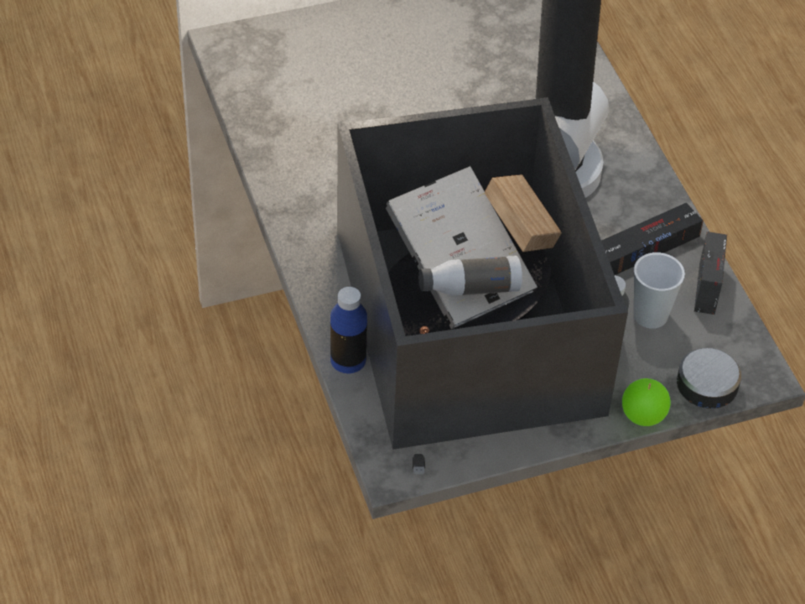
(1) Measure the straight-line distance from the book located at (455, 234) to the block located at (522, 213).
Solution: 0.1 metres
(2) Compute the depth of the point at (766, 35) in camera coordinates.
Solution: 4.1 metres
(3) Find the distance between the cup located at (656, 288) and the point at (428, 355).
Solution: 0.4 metres
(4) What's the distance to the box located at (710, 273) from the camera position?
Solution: 2.7 metres
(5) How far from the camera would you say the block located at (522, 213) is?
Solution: 2.6 metres
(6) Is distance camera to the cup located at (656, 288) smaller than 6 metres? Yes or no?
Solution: yes
